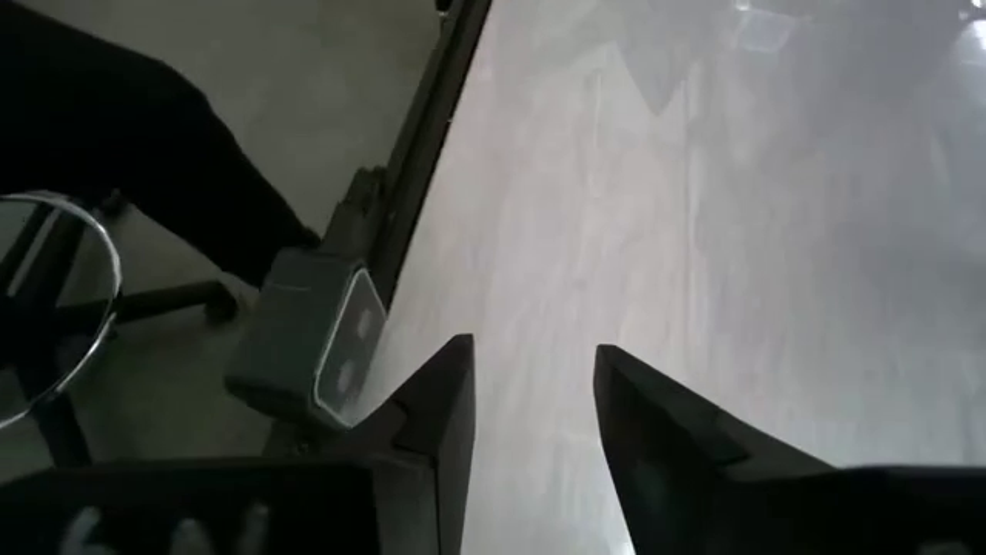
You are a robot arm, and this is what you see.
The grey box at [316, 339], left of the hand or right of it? From what I can see, left.
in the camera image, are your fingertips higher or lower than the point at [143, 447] The fingertips are higher in the camera image.
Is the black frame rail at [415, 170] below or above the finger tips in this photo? In the photo, the black frame rail at [415, 170] is above the finger tips.
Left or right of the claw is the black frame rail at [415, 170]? For the black frame rail at [415, 170], it's left.
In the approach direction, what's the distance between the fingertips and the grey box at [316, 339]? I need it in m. 0.023 m along the approach axis.
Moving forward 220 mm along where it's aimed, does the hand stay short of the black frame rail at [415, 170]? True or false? false
